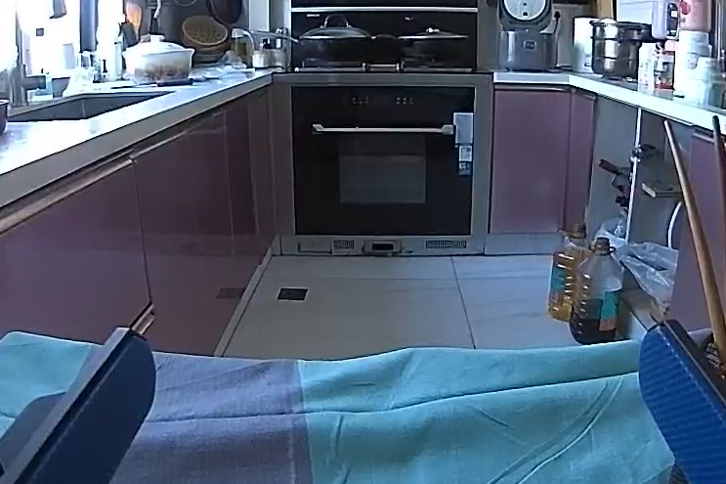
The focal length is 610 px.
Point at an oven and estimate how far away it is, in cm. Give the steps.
Position in the image: (387, 152)
Endpoints: (288, 163), (490, 163)
Size in the image = 490 − 288 = 202 px
Physical size ≈ 81.9 cm
Distance from the camera = focal length × physical size ÷ size in the image = 610 × 81.9 ÷ 202 = 247.3 cm
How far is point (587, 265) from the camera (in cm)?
182.3
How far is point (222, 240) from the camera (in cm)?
171.7
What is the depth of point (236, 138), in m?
1.971
